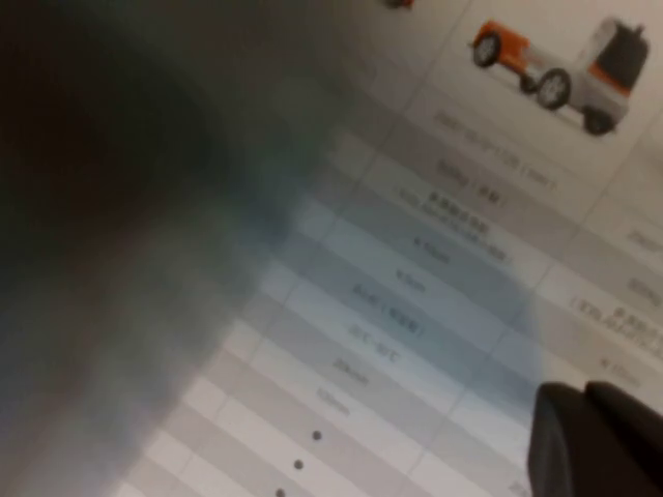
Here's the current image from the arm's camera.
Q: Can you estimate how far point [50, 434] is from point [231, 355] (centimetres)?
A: around 5.3 cm
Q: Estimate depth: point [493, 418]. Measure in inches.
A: around 5.5 in
